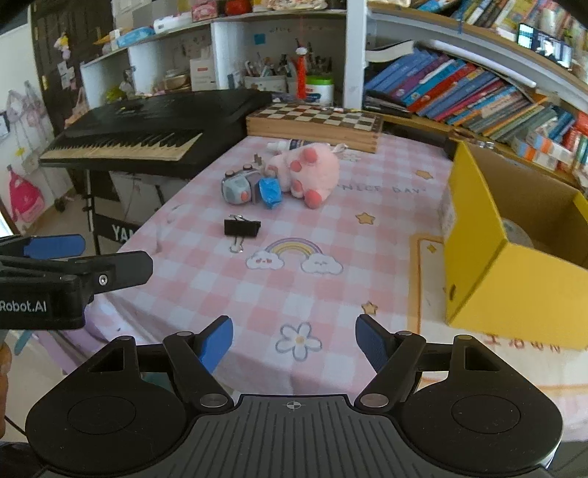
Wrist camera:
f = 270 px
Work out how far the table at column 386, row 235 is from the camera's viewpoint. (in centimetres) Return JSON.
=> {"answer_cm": 33}
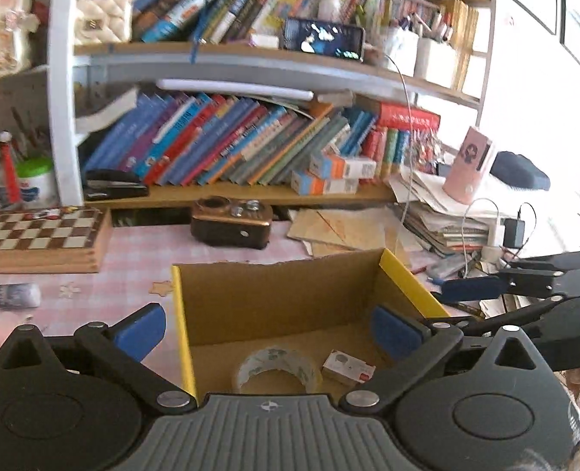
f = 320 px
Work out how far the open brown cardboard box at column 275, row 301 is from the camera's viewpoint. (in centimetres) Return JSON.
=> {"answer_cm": 34}
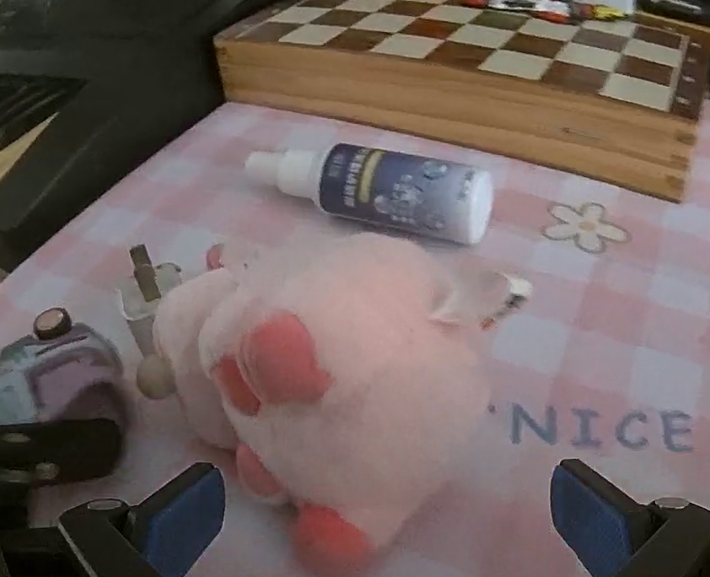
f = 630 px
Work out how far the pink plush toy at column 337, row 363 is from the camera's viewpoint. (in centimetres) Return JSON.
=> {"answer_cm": 13}
